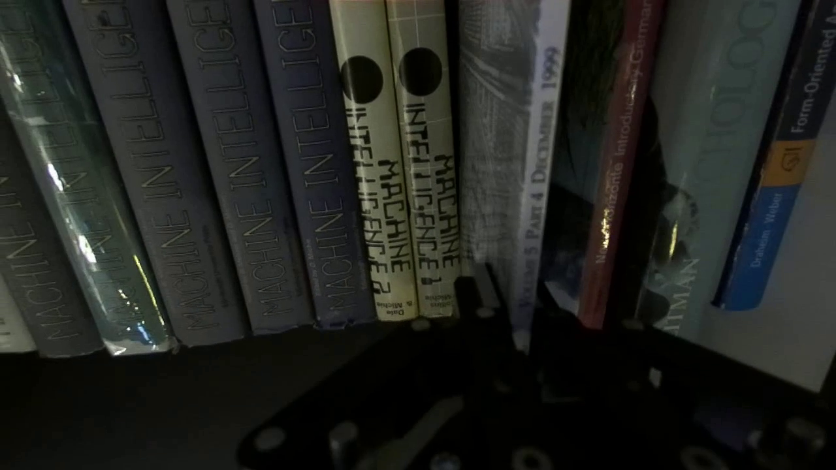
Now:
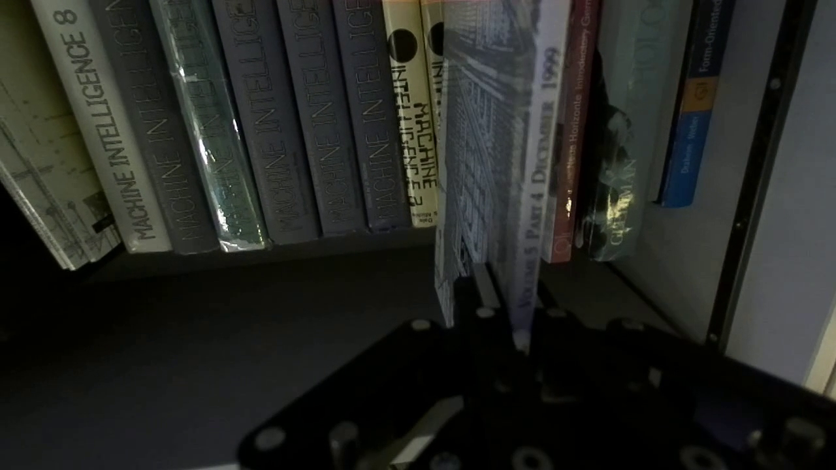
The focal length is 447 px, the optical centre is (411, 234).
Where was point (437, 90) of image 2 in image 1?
[412, 143]
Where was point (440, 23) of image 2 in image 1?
[417, 50]
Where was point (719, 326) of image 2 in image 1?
out of view
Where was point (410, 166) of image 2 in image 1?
[374, 242]
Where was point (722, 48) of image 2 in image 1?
[827, 100]
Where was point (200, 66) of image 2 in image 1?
[51, 103]
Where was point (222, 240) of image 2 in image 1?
[107, 341]
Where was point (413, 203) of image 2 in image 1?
[378, 291]
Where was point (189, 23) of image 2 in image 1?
[27, 38]
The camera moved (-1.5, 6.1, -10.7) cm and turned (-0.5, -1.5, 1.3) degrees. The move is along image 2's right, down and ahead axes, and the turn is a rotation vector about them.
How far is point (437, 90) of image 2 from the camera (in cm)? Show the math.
Match in image 1: (412, 143)
Lens distortion: small
Without the rotation = (412, 143) rotated by (0.5, 1.5, -1.3) degrees = (422, 139)
Shift in y = 139 - 90 = 49 px
Pixels from centre = 139 - 234 = -95 px
Depth = (focal length · move down - pixels from centre · move ahead) / shift = (447 · 6.1 - (-95) · (-10.7)) / 49 = (2726.7 - 1016.5) / 49 = 1710.2 / 49 = 34.9 cm
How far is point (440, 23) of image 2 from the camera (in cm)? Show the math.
Match in image 1: (417, 50)
Lens distortion: small
Without the rotation = (417, 50) rotated by (0.5, 1.5, -1.3) degrees = (425, 45)
Shift in y = 45 - 23 = 22 px
Pixels from centre = 45 - 234 = -189 px
Depth = (focal length · move down - pixels from centre · move ahead) / shift = (447 · 6.1 - (-189) · (-10.7)) / 22 = (2726.7 - 2022.3) / 22 = 704.4 / 22 = 32.0 cm
